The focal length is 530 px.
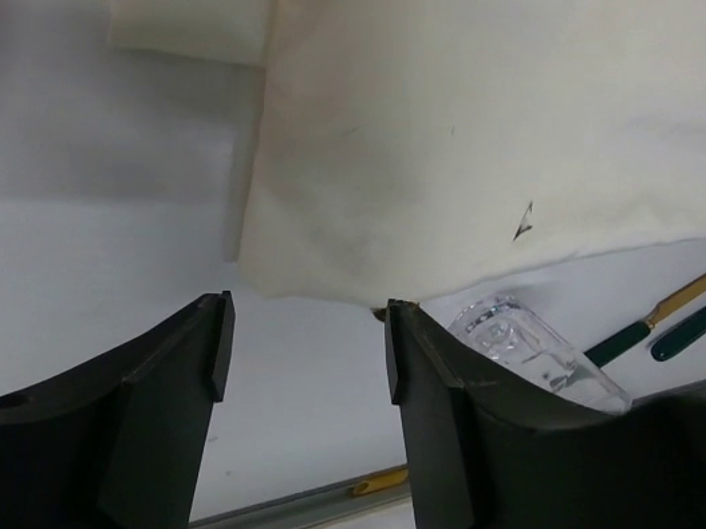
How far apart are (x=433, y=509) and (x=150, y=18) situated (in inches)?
4.88

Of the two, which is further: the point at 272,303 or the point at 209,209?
the point at 272,303

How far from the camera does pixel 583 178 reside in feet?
0.732

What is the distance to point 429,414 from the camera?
0.330ft

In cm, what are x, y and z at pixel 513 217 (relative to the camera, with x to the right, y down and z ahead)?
(6.4, -1.9, 21.2)

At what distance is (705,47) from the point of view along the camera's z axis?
20.4 cm

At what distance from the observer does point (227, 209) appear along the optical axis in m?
0.167

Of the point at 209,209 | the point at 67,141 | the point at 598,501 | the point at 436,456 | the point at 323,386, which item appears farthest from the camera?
the point at 323,386

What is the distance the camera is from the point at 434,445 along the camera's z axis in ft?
0.318

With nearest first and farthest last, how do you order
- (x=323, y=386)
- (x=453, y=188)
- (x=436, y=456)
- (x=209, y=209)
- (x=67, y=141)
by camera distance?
1. (x=436, y=456)
2. (x=67, y=141)
3. (x=209, y=209)
4. (x=453, y=188)
5. (x=323, y=386)

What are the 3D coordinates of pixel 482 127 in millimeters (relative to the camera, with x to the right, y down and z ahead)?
(45, -47, 182)

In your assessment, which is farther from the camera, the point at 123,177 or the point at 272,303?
the point at 272,303

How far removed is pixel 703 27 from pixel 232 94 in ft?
0.578

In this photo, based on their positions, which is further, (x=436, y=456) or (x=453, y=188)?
(x=453, y=188)

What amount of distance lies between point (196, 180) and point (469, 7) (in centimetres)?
9.5

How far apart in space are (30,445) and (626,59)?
8.32 inches

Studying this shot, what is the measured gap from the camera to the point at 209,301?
0.458 ft

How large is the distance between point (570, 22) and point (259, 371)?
17.8 cm

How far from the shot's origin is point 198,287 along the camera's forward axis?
0.184m

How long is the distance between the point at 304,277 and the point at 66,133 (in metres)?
0.095

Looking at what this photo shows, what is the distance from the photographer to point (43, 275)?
155 millimetres

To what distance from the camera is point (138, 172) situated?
5.75 inches

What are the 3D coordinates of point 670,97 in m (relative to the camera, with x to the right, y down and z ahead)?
(0.127, -0.067, 0.214)
